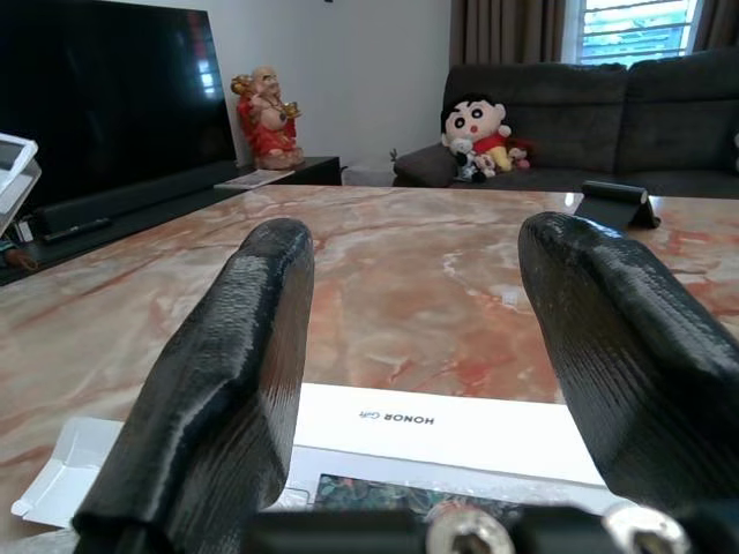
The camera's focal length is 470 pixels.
Query: Guess how far the flat white box at pixel (428, 429) is from the lens. In mm, please. Tell me briefly.
Result: The camera is 237 millimeters from the flat white box at pixel (428, 429).
Query: How far from pixel (356, 439) is the flat white box at pixel (428, 429)? In mm, please. Tell me briefly.
Result: Just about 38 millimeters.
Query: By what amount is pixel (129, 324) deeper than pixel (234, 331)? In mm, please. Tell me briefly.
Result: Approximately 395 millimeters.
Query: Measure pixel (629, 212) to pixel (319, 212), straight line. In mm, please. Tell me briefly.
Result: Roughly 445 millimeters in a straight line.
Query: From pixel (361, 376), how far is pixel (310, 447)? In mm, please. Tell me briefly.
Result: It's about 107 millimeters.
Query: which is deeper pixel (310, 447) or pixel (629, 212)
Tell me briefly.
Result: Pixel (629, 212), I'd say.
